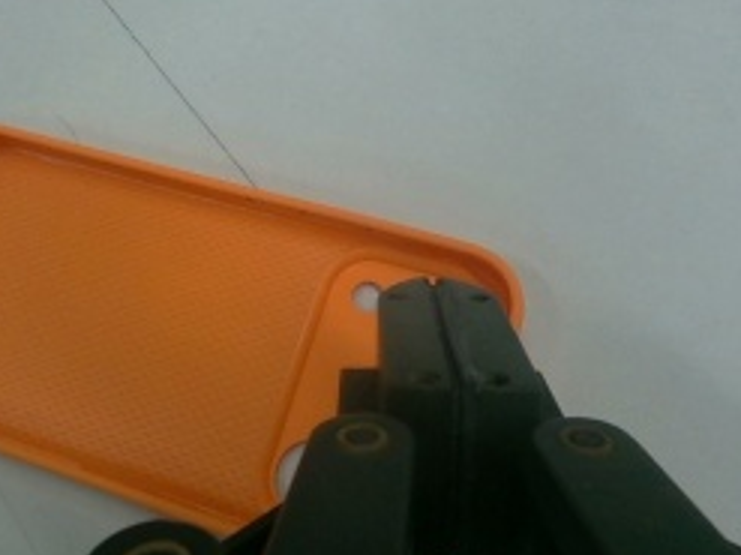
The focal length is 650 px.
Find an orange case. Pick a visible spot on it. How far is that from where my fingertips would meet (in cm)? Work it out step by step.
Where the fingertips would meet: at (425, 340), depth ≈ 11.2 cm
Orange case: at (112, 325), depth ≈ 15.9 cm
Forward = object depth - fingertip depth = 15.9 - 11.2 = 4.7 cm
Right of the fingertips ≈ -7.2 cm
Down from the fingertips ≈ -0.1 cm
Straight-line distance = √(forward² + right² + down²) = √(4.7² + (-7.2)² + (-0.1)²) = 8.6 cm
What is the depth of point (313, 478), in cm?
6.4
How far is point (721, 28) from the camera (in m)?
0.173
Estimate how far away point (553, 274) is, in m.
0.158
